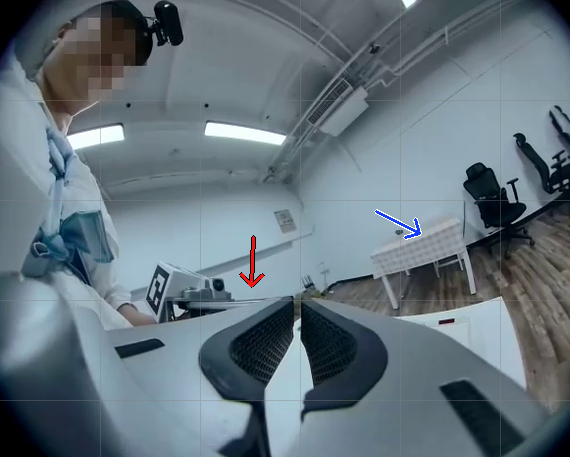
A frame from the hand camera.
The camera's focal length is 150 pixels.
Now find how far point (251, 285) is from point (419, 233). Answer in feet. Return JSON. {"answer_ft": 8.6}
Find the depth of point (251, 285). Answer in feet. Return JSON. {"answer_ft": 8.4}
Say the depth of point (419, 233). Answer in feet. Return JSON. {"answer_ft": 4.0}
